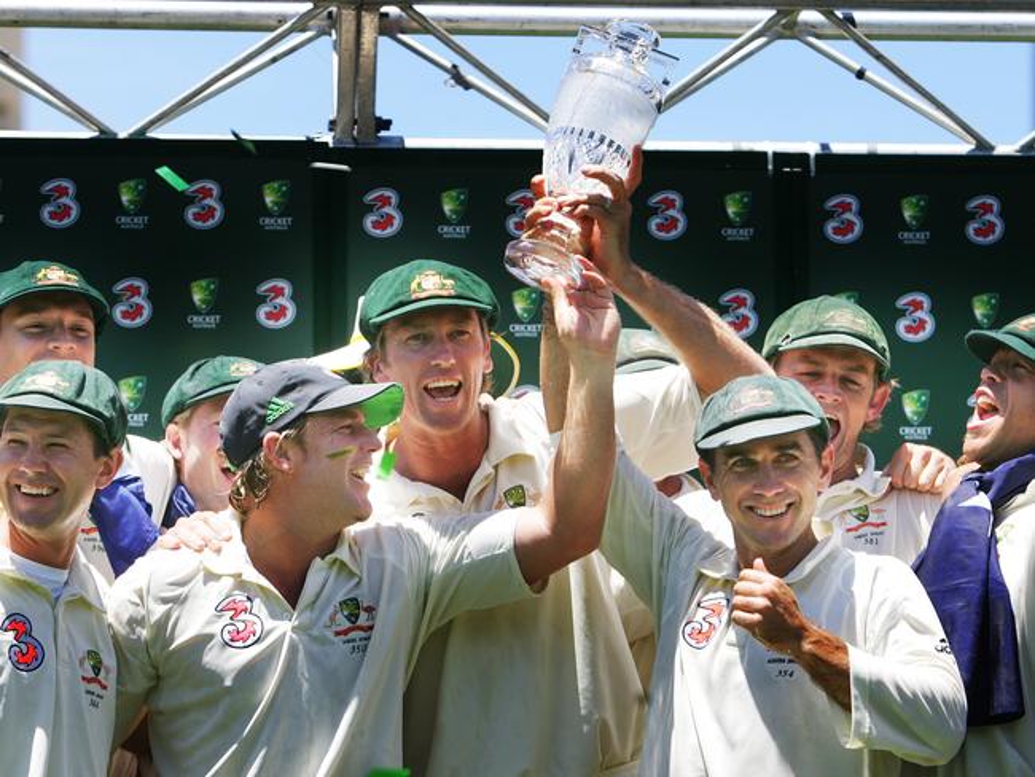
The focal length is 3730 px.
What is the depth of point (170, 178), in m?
13.242
